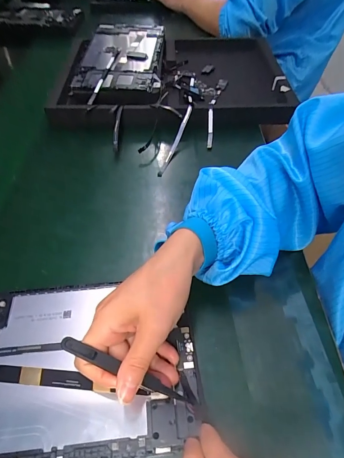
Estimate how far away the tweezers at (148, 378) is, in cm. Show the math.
Opposite edges: (61, 347), (192, 391)
Physical span across the line of sight: about 10.9 cm
Apparent span = sqrt((192 - 61)^2 + (391 - 347)^2) = 138 px
Focal length: about 290 px
Distance from the camera = focal length * physical span / apparent span = 290 * 10.9 / 138 = 22.9 cm
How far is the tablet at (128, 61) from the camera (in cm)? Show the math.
Opposite edges: (80, 61), (162, 61)
Physical span across the line of sight: about 17.0 cm
Apparent span = 162 - 80 = 82 px
Distance from the camera = focal length * physical span / apparent span = 290 * 17.0 / 82 = 60.1 cm
